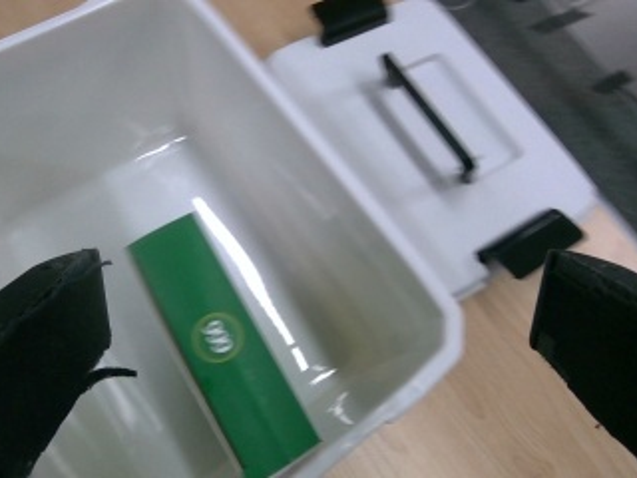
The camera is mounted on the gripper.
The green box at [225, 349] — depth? 14 centimetres
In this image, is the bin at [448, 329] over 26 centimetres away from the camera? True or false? false
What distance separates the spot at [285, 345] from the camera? 29 centimetres
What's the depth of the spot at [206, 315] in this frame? 15 centimetres
